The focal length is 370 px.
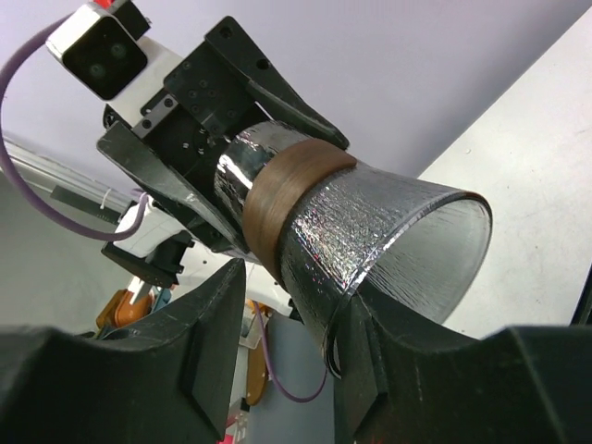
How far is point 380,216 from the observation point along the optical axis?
0.116 meters

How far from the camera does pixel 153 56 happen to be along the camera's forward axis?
0.800 ft

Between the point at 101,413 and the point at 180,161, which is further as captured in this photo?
the point at 180,161

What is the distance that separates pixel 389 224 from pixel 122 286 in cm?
284.6

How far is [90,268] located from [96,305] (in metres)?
0.264

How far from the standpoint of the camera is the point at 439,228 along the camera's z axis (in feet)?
0.530

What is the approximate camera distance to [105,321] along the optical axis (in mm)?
2414

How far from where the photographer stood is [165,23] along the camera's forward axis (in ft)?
2.052

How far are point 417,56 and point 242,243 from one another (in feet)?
1.963

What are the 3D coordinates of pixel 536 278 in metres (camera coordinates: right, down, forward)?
(0.271, 0.065, 0.402)

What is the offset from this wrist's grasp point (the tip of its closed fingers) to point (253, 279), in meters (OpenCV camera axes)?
(-0.062, 0.076, 0.438)

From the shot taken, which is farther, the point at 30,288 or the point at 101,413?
the point at 30,288

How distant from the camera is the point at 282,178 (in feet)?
0.484

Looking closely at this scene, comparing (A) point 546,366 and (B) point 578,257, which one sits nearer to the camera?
(A) point 546,366

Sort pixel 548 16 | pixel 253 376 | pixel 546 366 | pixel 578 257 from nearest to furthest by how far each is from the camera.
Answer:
pixel 546 366, pixel 578 257, pixel 548 16, pixel 253 376

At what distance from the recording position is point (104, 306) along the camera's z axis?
2532 mm

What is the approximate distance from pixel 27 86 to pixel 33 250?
85.75 inches

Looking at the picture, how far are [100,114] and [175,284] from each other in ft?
1.287

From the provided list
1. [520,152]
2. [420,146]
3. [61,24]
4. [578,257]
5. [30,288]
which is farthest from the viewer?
[30,288]

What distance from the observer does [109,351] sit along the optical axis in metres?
0.042

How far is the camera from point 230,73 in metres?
0.239

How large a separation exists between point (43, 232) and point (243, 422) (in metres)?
2.258

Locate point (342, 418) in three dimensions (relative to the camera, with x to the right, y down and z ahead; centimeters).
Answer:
(7.8, 31.9, 58.4)

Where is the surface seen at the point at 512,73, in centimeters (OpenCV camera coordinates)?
(38.5, -25.9, 63.3)

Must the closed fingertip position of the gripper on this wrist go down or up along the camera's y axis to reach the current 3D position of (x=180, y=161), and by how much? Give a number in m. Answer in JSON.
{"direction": "up", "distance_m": 0.060}

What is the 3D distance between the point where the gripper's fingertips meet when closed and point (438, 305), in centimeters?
7.3

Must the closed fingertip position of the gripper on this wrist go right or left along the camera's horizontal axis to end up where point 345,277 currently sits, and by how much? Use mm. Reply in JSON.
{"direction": "right", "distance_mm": 19}
